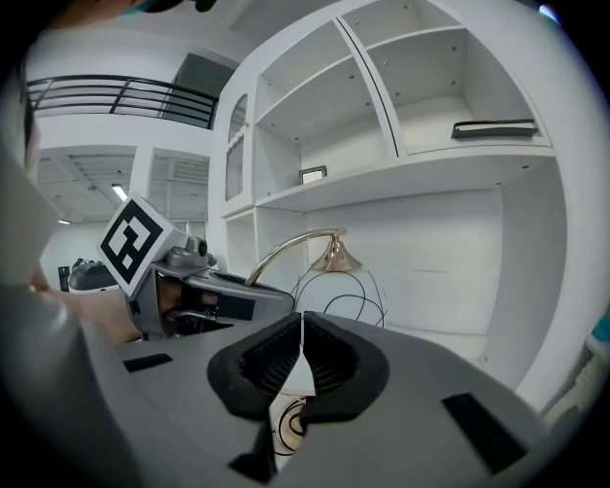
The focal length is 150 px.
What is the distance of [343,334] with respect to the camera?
71 mm

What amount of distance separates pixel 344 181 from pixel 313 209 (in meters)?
0.321

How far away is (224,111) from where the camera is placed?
4.568 feet

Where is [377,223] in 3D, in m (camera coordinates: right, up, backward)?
(0.232, 0.066, -0.440)

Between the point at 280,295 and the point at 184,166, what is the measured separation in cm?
300.8

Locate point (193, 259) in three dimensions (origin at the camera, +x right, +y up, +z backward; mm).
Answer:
(-109, -15, -124)

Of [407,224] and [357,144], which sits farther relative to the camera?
[357,144]

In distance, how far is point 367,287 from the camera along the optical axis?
0.476 m

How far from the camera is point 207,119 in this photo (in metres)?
1.695

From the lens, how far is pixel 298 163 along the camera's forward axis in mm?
602

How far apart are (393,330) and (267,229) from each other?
55.2cm

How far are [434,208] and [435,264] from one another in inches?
6.29

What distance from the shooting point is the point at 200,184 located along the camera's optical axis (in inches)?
106.31

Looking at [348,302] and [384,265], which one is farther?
[348,302]

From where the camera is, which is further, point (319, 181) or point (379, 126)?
point (379, 126)

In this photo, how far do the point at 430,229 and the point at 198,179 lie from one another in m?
3.555

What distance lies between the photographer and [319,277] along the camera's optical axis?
1.983 ft

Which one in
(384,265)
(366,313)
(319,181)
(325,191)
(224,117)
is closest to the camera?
(319,181)

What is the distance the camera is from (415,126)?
0.313 meters

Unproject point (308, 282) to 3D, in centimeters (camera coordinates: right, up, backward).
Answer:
(1.5, -17.0, -63.9)

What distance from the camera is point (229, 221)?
0.614 metres

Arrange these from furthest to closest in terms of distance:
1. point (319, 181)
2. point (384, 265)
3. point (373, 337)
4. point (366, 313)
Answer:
1. point (366, 313)
2. point (384, 265)
3. point (319, 181)
4. point (373, 337)

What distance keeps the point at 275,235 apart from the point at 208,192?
176.2 centimetres
